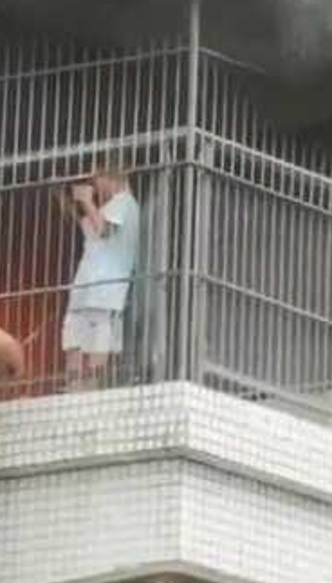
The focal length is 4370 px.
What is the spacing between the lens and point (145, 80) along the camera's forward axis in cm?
2006

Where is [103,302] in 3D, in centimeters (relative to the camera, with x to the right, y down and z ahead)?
(-28, 5, 1966)

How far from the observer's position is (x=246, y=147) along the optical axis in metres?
20.0

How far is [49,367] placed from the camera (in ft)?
65.1

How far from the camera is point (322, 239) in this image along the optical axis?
20337 millimetres

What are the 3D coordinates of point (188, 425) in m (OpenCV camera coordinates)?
(0.10, 0.58, 18.98)

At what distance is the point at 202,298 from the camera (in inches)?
767

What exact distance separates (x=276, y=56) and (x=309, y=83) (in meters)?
0.29

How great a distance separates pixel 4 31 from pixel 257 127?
1.30 metres

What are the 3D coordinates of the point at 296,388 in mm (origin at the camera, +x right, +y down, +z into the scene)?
(599, 446, 20037)

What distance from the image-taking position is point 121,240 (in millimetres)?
19758

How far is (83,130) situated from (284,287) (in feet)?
3.88

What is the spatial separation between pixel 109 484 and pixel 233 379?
875 mm

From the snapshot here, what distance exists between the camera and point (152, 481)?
19.0 m

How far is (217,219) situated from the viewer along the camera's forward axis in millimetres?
19783

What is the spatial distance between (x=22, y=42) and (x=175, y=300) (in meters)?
1.69

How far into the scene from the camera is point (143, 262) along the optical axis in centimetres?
1977

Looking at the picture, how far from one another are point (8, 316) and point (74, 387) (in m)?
0.63
